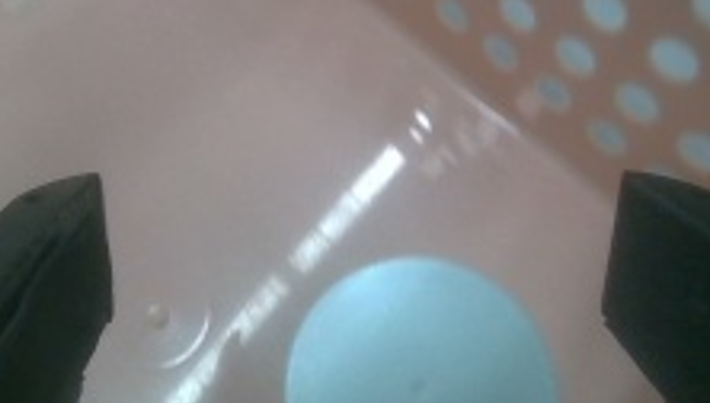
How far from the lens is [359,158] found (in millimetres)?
176

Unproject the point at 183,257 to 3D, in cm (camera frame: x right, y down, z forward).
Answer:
(-4.2, 1.4, 16.8)

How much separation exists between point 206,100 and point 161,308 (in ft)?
0.18

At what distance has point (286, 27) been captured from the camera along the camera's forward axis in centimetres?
18.7

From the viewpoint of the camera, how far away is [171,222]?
0.558ft

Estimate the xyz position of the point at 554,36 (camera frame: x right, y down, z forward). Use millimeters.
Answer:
(40, -34, 145)

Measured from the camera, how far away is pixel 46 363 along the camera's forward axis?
74 mm

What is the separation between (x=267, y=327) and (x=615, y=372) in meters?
0.08

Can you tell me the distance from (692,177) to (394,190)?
2.53 inches

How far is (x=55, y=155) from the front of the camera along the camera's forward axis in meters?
0.17

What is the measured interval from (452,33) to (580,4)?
41mm

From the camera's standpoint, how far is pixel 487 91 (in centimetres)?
17.7

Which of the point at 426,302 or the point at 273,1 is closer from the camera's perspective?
the point at 426,302

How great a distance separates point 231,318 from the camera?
0.16 meters

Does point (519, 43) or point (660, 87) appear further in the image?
point (519, 43)

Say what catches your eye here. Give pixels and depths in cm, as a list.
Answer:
- white round disc (420, 398): 10.4 cm

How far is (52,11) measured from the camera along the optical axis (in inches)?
7.35

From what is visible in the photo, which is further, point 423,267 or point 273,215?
point 273,215
